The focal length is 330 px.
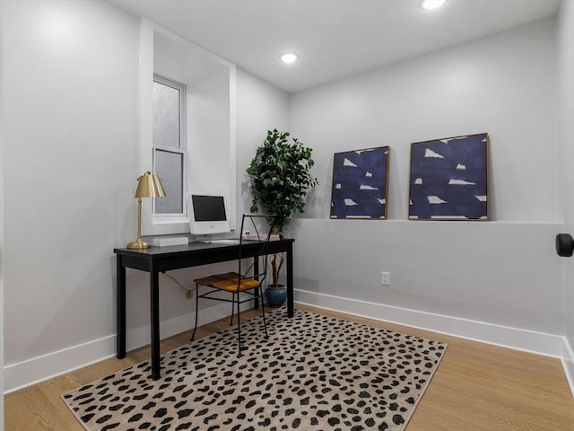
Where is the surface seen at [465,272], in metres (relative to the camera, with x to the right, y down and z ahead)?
(1.45, 0.46, 2.69)

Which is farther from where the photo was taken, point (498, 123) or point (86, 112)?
point (498, 123)

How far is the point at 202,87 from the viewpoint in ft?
11.1

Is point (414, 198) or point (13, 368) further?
point (414, 198)

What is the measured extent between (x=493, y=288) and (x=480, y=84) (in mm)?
1663

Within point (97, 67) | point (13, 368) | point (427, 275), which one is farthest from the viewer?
point (427, 275)

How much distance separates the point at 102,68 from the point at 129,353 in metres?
2.03

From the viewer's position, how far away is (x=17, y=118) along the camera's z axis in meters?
1.93

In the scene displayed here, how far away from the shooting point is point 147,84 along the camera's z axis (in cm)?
253

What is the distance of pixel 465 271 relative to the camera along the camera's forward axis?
106 inches

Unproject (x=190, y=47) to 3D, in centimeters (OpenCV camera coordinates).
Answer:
(-83, -145, 284)

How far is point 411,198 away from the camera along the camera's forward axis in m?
3.02

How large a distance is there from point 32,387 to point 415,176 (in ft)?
10.4

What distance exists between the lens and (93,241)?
226 cm

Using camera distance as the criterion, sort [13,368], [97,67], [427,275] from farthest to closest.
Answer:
1. [427,275]
2. [97,67]
3. [13,368]

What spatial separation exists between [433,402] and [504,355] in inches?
37.8

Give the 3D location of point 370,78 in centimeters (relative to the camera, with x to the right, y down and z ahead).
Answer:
(85, -139, 337)

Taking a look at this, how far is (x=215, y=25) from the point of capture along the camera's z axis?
8.57 feet

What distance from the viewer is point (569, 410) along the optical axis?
1698mm

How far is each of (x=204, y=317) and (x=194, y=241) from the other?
71 centimetres

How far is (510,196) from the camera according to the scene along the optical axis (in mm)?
2605

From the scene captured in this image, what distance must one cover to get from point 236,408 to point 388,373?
971 millimetres

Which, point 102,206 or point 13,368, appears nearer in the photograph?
point 13,368
